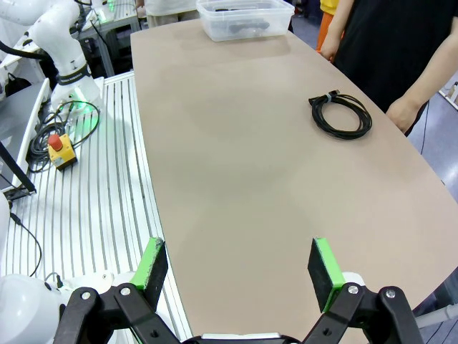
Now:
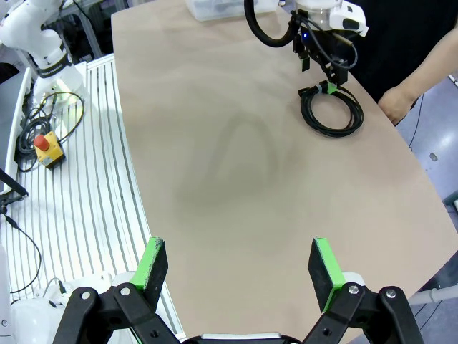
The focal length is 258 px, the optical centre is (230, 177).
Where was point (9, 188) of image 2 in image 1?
[18, 182]
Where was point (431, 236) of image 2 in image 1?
[446, 232]
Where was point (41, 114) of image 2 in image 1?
[57, 119]
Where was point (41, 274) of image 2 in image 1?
[39, 269]
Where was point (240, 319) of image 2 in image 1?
[252, 313]
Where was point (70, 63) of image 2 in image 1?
[89, 74]
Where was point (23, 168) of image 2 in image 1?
[34, 168]
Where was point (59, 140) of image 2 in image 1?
[73, 145]
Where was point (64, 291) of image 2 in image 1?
[61, 285]
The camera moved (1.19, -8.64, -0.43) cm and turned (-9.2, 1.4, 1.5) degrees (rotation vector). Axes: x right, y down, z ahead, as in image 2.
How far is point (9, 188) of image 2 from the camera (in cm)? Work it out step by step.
In image 1: (18, 182)
Lens distortion: too large to triangulate
Depth ≈ 55.4 cm
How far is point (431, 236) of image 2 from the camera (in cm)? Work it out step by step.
In image 1: (446, 232)
Lens distortion: too large to triangulate
Depth ≈ 41.3 cm
